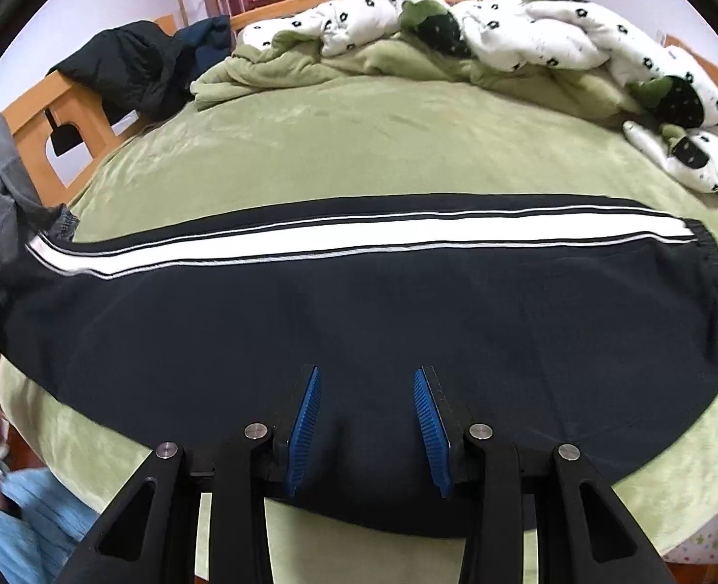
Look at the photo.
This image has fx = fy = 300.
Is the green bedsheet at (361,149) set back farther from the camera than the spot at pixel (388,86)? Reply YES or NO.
NO.
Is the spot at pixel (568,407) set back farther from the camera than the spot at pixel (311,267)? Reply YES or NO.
NO.
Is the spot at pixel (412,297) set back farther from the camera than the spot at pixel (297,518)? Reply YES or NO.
YES.
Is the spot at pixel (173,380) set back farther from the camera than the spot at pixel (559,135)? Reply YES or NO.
NO.
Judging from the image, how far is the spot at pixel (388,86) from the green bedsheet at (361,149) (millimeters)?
The distance is about 294mm.
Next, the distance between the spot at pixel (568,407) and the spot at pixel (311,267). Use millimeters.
It comes to 215mm.
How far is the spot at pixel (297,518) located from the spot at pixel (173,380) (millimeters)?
129mm
